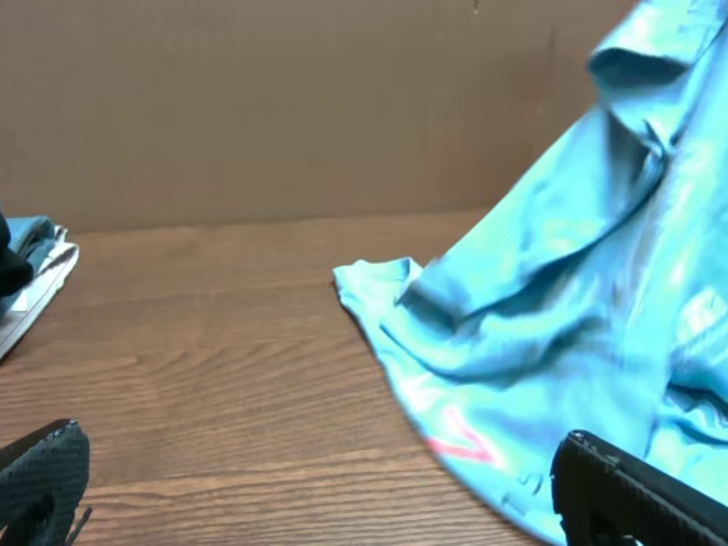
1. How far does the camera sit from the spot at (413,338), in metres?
0.402 m.
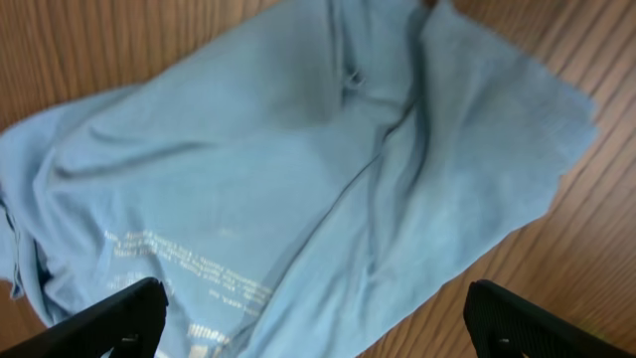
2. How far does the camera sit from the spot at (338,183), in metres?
0.219 m.
